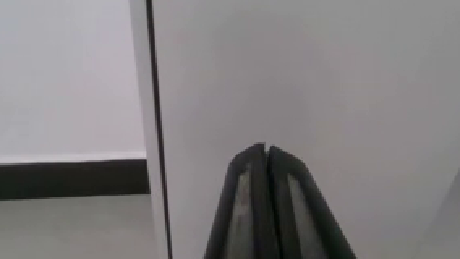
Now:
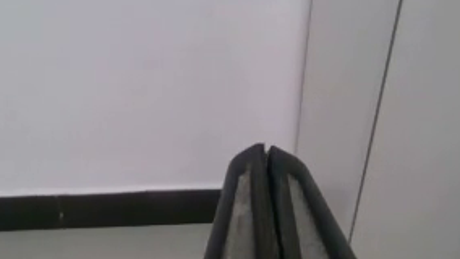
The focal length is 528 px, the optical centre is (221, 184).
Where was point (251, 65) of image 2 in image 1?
[71, 11]
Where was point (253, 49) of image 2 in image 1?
out of view
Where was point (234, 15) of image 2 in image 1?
out of view
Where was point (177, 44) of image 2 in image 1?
out of view
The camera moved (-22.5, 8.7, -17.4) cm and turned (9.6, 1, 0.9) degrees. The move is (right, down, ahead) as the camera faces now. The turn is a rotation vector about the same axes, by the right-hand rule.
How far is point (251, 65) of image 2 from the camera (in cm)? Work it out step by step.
Same point in image 1: (71, 11)
Lens distortion: small
Corrected for the turn = (71, 11) rotated by (-9.6, -1, -0.9) degrees = (65, 106)
Shift in x = 65 - 251 = -186 px
Pixels from centre = 65 - 221 = -156 px
Depth = (focal length × move right - pixels from centre × move ahead) / shift = (528 × (-22.5) - (-156) × (-17.4)) / (-186) = (-11880 - 2714.4) / (-186) = -14594.4 / (-186) = 78.5 cm
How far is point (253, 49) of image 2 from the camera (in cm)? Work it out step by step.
Same point in image 1: out of view, so can't triangulate
Estimated depth ≈ 77.0 cm
